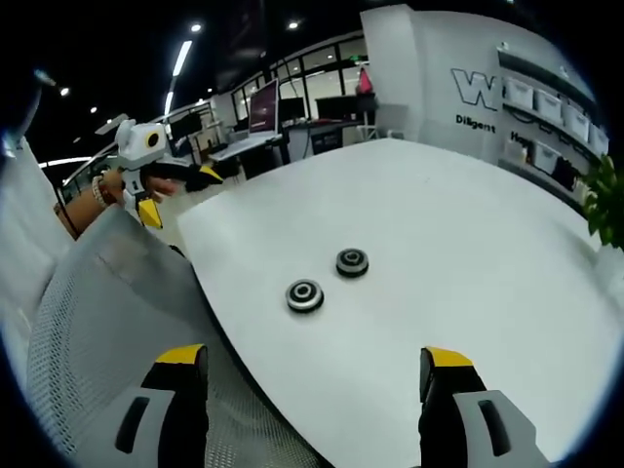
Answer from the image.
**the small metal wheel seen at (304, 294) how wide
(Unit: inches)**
1.6 in

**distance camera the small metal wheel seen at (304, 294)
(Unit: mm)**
226 mm

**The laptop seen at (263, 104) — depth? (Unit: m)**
0.705 m

